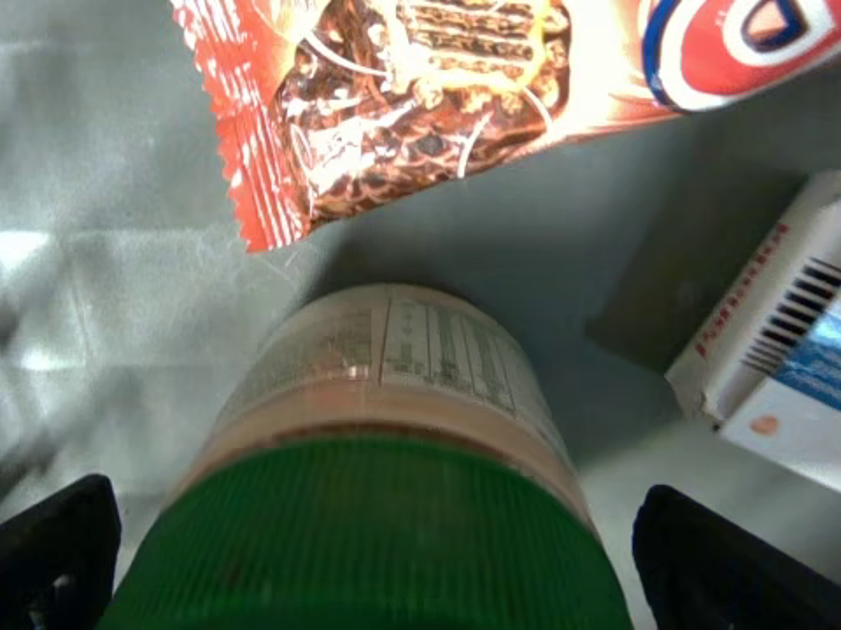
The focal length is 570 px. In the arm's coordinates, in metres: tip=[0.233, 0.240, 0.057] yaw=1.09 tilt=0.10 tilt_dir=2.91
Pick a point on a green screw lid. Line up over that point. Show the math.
Green screw lid: at (346, 532)
Going straight down, the gripper lands at: (388, 396)
Gap right in the picture ≈ -0.002 m
Gap up in the picture ≈ 0.028 m (measured parallel to the ground, though from here the point appears below the landing spot)
Picture right, in the arm's axes = (cos(yaw), sin(yaw)) = (cos(1.09), sin(1.09)) = (0.462, 0.887)
Picture up, in the arm's axes = (-sin(yaw), cos(yaw)) = (-0.887, 0.462)
Move = gap right * picture right + gap up * picture up = -0.002 * (0.462, 0.887) + 0.028 * (-0.887, 0.462) = (-0.026, 0.011) m
Target = tip + move = (0.233, 0.240) + (-0.026, 0.011) = (0.207, 0.251) m
Length of the move = sqrt((-0.026)^2 + 0.011^2) = 0.028 m
Lined up before the move (within 0.02 m)? 0.028 >= 0.02, so no
